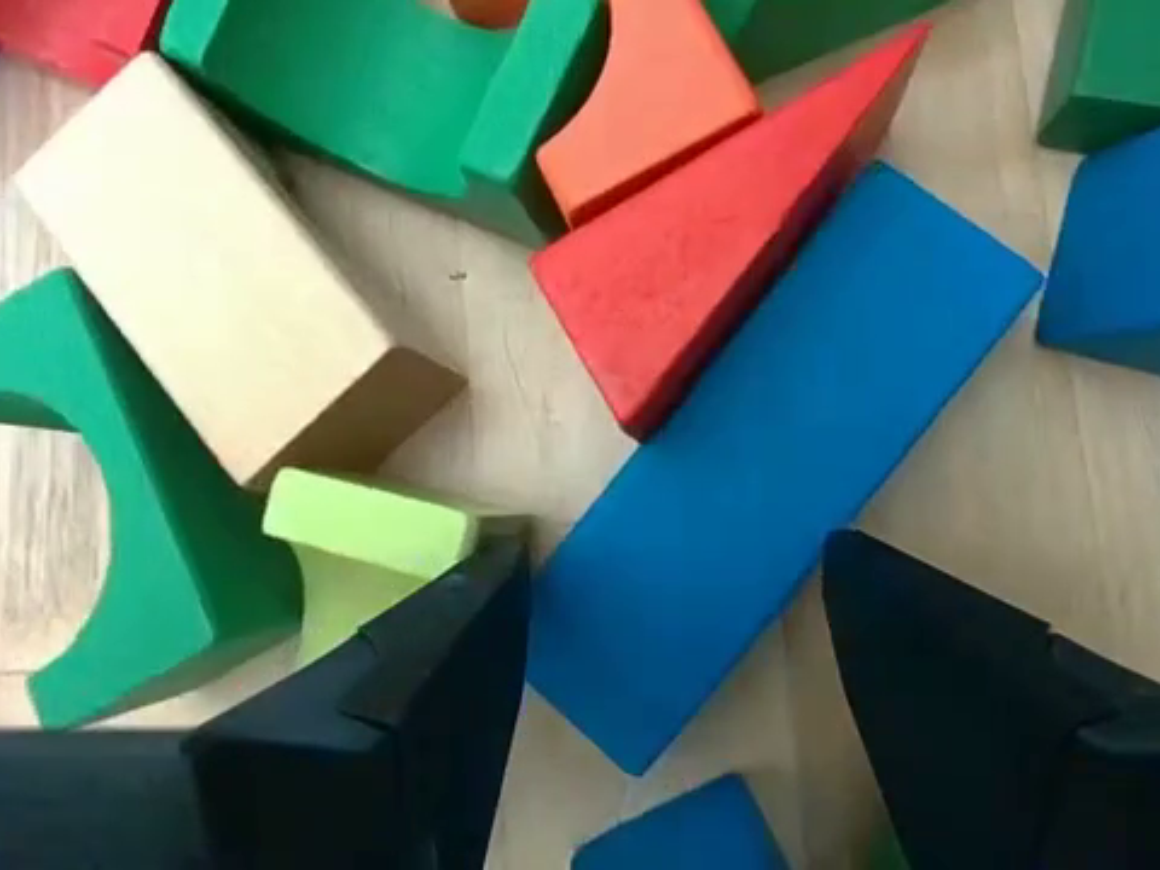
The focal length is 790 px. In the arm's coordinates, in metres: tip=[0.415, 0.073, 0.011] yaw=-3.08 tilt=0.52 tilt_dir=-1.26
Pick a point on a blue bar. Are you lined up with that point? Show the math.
Blue bar: at (762, 484)
Spot straight below the gripper: (683, 579)
Offset right in the picture: about 0.011 m
Offset up in the picture: about 0.012 m
Picture right, in the arm's axes = (cos(yaw), sin(yaw)) = (cos(-3.08), sin(-3.08)) = (-0.998, -0.062)
Picture up, in the arm's axes = (-sin(yaw), cos(yaw)) = (0.062, -0.998)
Move = offset right * picture right + offset up * picture up = 0.011 * (-0.998, -0.062) + 0.012 * (0.062, -0.998) = (-0.010, -0.013) m
New position = tip + move = (0.415, 0.073) + (-0.010, -0.013) = (0.405, 0.060) m
Distance to move = sqrt((-0.010)^2 + (-0.013)^2) = 0.016 m
Lined up (within 0.02 m)? 0.016 < 0.02, so yes
